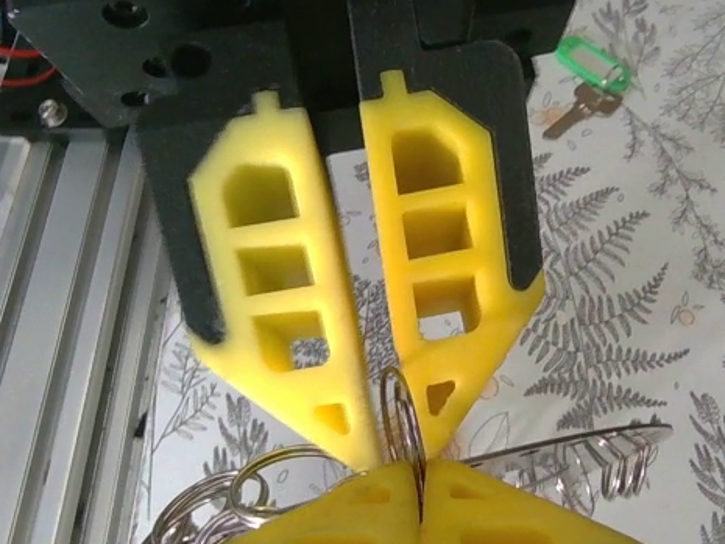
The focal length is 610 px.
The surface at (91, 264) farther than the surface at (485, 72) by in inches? roughly 8.1 inches
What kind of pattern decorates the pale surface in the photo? Ferns and other plants
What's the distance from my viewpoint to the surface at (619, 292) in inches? roughly 10.9 inches
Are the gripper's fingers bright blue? No, the gripper's fingers are yellow.
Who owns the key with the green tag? The photo can't tell us who owns the key.
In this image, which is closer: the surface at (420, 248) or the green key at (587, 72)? the surface at (420, 248)
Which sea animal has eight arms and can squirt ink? An octopus
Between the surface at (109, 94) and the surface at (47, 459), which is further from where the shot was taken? the surface at (47, 459)
